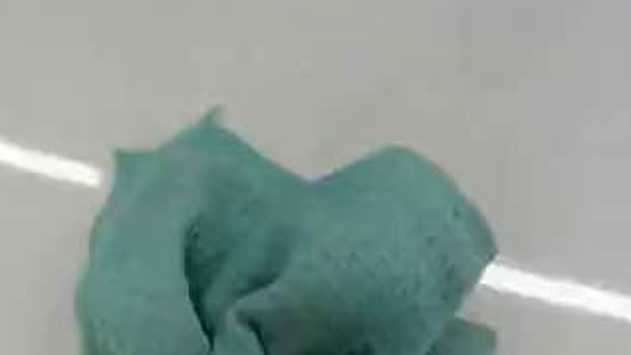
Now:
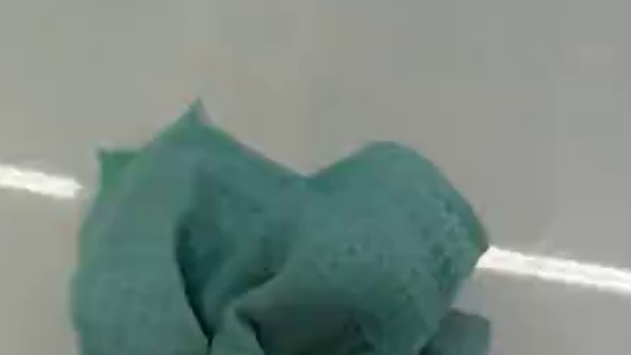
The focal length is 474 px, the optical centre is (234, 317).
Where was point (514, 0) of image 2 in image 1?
[628, 36]
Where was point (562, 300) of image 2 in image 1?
out of view
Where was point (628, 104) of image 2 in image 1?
out of view
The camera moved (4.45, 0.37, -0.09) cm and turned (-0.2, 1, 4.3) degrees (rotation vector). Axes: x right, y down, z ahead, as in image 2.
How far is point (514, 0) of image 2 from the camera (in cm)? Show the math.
Same point in image 1: (628, 36)
Lens distortion: too large to triangulate
Depth ~ 25.9 cm
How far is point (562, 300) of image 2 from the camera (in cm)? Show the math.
Same point in image 1: out of view, so can't triangulate
Depth ~ 22.2 cm
